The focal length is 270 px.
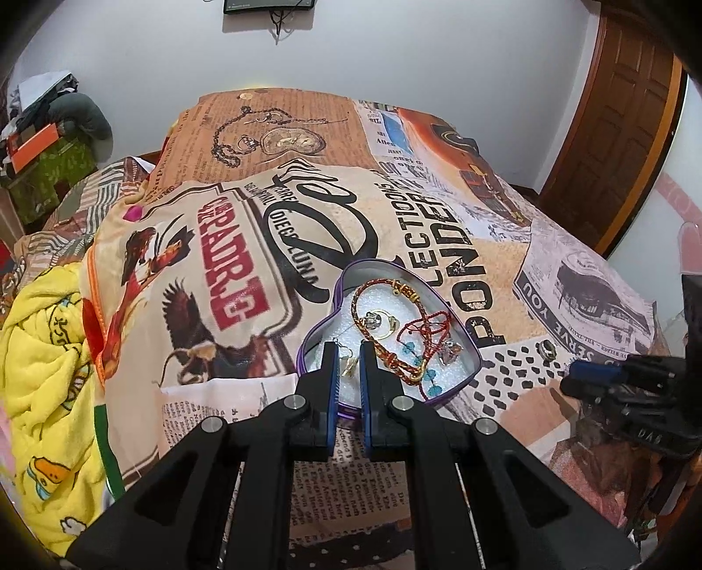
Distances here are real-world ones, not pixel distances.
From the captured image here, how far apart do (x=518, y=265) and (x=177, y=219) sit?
370 millimetres

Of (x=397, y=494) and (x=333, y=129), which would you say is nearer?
(x=397, y=494)

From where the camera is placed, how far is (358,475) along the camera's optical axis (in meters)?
0.111

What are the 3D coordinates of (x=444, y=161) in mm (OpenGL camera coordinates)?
(210, 277, -547)

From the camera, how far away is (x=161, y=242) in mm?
222

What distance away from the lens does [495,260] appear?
0.776 ft

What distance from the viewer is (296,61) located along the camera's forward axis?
3.061 feet

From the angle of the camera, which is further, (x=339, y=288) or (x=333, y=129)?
(x=333, y=129)

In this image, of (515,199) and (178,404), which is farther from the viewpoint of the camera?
(515,199)

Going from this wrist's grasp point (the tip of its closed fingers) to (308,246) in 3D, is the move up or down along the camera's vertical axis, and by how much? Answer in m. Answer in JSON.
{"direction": "up", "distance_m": 0.062}

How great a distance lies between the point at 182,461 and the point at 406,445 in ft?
0.206

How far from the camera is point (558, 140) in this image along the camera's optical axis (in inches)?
55.61

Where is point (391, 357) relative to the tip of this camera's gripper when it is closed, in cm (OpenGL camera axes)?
(2.1, -0.6, -1.1)

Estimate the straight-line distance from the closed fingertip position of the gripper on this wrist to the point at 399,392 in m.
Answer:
0.046

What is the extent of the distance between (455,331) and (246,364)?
0.130 metres

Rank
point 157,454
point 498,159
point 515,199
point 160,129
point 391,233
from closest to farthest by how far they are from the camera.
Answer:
1. point 157,454
2. point 391,233
3. point 515,199
4. point 160,129
5. point 498,159

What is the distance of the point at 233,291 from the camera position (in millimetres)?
170

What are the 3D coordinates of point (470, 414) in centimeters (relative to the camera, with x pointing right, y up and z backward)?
(7.6, -8.5, -14.7)

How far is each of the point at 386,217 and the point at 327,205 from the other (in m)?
0.054

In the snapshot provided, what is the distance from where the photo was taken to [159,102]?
0.856m

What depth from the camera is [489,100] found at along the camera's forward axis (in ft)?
3.986

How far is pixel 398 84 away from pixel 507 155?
0.993m

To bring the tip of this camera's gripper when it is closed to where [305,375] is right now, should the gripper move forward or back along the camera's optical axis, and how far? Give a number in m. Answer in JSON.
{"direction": "back", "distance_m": 0.034}

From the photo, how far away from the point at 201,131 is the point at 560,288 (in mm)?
627

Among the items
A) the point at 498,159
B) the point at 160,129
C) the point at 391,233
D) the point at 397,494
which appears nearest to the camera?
the point at 397,494

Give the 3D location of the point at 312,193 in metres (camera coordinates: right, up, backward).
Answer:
(-0.038, 0.086, -0.247)

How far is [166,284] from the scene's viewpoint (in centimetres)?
18.2
